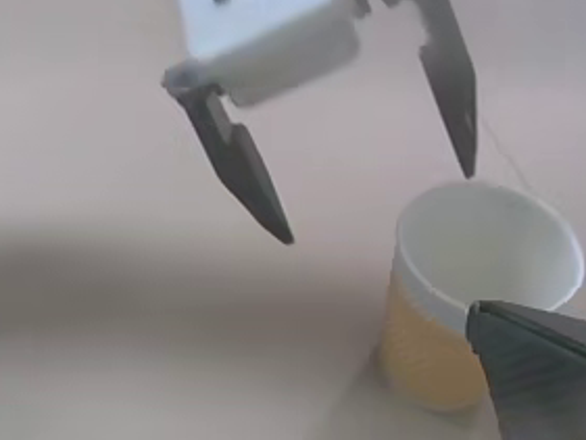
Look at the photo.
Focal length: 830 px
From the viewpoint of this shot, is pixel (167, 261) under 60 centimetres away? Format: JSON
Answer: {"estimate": true}
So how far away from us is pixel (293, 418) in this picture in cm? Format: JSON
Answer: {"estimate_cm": 36.6}
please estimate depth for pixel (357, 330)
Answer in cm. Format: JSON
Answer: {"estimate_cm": 40.2}
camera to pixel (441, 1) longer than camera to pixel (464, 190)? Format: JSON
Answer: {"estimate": false}
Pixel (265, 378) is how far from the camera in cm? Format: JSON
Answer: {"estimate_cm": 37.7}
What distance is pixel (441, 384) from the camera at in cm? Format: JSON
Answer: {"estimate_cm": 37.4}
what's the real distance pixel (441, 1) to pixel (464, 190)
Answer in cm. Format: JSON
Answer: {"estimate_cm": 10.0}
